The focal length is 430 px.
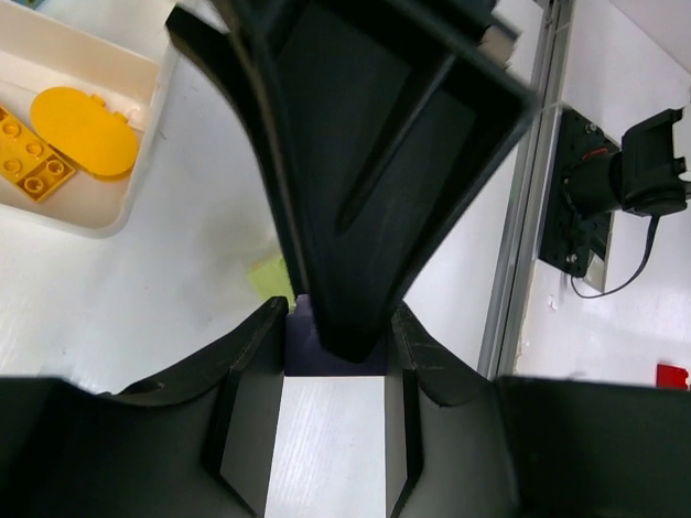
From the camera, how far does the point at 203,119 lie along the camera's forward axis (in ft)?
1.111

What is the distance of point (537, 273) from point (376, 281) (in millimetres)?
417

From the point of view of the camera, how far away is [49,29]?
248 mm

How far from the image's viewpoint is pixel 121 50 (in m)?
0.253

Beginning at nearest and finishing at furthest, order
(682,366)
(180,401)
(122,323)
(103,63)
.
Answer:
(180,401) < (103,63) < (122,323) < (682,366)

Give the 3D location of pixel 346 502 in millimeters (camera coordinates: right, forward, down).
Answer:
(1, 360, 204)

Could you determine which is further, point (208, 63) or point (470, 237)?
point (470, 237)

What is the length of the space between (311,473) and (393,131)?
0.322 m

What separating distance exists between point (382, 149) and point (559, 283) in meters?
0.455

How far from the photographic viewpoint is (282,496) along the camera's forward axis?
33.7 centimetres

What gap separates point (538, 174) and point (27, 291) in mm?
495

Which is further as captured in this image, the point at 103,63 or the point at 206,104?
the point at 206,104

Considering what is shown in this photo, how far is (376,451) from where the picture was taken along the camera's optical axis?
14.82 inches

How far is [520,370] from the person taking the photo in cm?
45.2

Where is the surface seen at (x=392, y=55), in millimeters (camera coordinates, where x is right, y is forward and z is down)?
(11, 103, -48)

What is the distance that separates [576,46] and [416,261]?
0.578 meters

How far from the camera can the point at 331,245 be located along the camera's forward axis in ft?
0.355

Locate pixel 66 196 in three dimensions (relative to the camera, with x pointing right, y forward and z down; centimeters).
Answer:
(-18.6, 28.7, -4.2)

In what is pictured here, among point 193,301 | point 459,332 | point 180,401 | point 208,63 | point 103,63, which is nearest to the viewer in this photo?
point 180,401

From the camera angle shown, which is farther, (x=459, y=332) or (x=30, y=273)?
(x=459, y=332)

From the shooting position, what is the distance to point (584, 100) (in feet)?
1.775

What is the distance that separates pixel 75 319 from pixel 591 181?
0.501 m

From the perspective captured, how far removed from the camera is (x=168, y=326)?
31.3 cm
